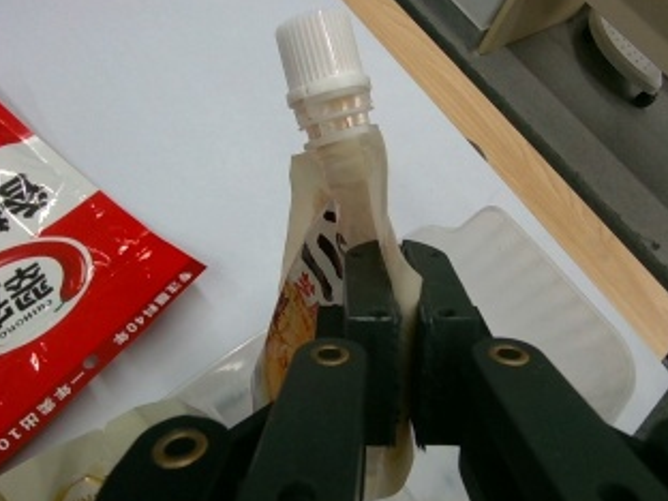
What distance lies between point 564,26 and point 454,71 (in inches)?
61.72

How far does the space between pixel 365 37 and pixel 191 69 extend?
6.87 inches

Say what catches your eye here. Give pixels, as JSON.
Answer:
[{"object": "spouted pouch", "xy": [330, 223]}]

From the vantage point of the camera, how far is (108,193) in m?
0.314

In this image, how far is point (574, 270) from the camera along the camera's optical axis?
38.7 cm

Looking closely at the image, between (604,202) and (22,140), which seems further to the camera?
(604,202)

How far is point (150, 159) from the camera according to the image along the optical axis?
33.4 centimetres

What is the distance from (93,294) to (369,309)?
9.42 inches

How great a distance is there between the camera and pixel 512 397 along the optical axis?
62 mm

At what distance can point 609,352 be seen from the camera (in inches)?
10.03

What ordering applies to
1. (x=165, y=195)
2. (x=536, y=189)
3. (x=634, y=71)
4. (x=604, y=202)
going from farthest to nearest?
(x=634, y=71) > (x=604, y=202) > (x=536, y=189) > (x=165, y=195)

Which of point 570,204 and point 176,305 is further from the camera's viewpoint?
point 570,204

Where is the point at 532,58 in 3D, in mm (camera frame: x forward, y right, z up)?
(1571, 683, 660)

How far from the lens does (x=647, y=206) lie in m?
1.365

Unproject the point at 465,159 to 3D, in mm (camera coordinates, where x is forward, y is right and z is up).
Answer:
(411, 118, 81)

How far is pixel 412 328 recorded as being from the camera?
0.086 metres

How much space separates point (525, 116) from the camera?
4.679 ft

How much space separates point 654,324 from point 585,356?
0.192 metres
